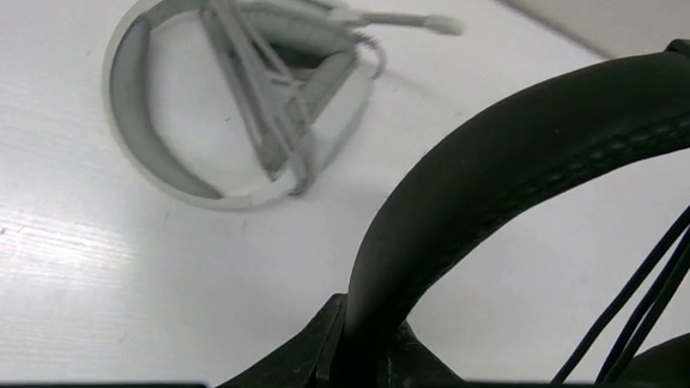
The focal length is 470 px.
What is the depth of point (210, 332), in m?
0.41
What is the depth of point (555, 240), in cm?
58.5
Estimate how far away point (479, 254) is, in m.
0.54
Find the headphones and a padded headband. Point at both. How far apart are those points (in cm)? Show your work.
Headphones: at (283, 41), depth ≈ 34.4 cm
Padded headband: at (597, 119), depth ≈ 8.2 cm
Difference in the image plane ≈ 17.3 cm
Depth difference = 34.4 − 8.2 = 26.2 cm
Total distance = √(difference in the image plane² + depth difference²) = √(17.3² + 26.2²) = 31.4 cm
